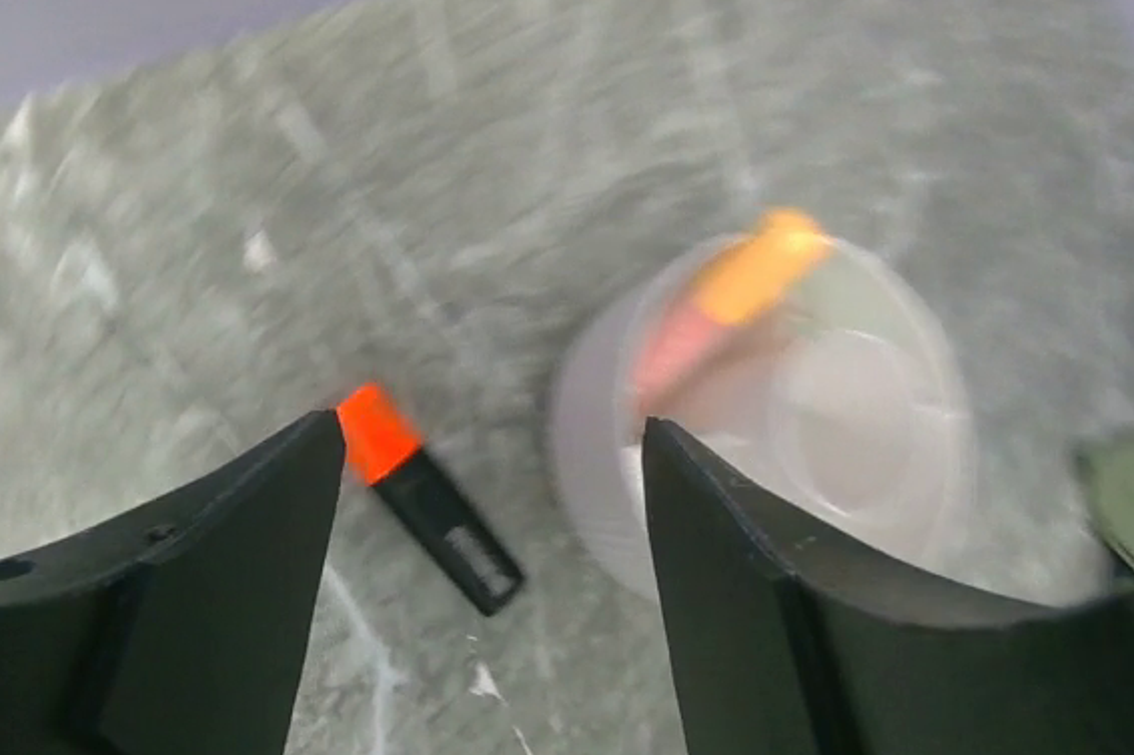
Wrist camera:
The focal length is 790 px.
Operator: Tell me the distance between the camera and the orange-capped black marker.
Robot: 30.7 centimetres
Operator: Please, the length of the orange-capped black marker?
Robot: 10.4 centimetres
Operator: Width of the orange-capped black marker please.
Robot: 2.5 centimetres
